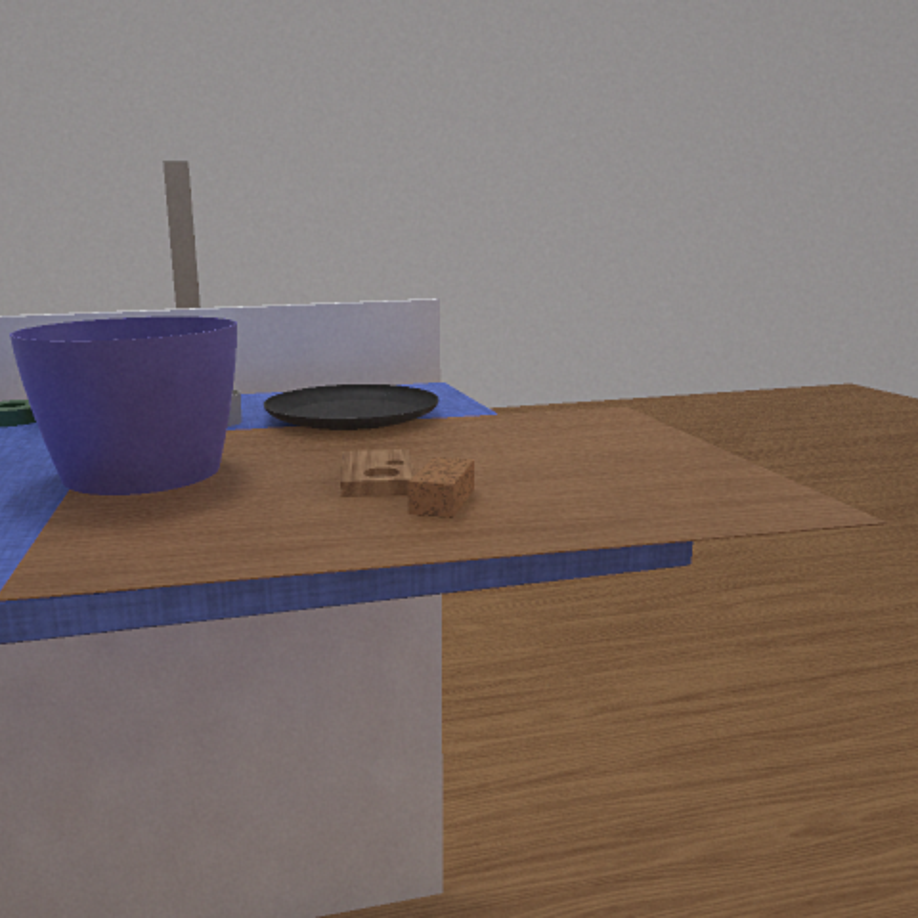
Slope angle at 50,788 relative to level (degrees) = 90
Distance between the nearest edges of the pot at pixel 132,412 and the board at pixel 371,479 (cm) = 10.7
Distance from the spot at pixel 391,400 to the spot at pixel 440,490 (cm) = 42.7
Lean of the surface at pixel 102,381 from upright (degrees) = 8
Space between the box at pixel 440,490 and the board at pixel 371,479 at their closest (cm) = 0.8
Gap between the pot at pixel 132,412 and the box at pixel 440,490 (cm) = 18.9
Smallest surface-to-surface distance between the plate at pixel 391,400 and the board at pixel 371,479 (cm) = 10.7
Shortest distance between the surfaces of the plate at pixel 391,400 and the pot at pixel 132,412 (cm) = 10.5
